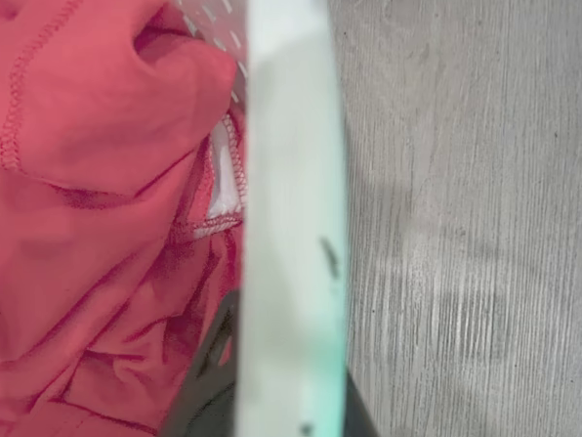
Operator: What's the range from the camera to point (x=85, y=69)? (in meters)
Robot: 0.118 m
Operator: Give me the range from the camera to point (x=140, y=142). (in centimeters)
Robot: 13.4 cm
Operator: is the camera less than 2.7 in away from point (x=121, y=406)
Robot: no
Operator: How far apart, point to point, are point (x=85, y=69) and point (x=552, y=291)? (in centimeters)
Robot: 32.5 cm
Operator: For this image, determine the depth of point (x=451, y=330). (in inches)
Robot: 13.1 in
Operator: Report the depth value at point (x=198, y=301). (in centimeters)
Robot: 17.9 cm
